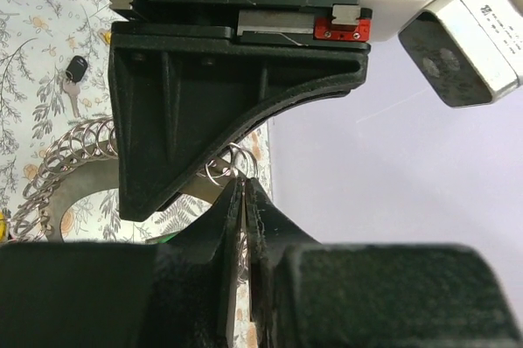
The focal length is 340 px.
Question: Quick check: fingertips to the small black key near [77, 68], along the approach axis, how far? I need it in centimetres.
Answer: 29.0 centimetres

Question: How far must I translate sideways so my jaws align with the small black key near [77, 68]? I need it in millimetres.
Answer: 229 millimetres to the left

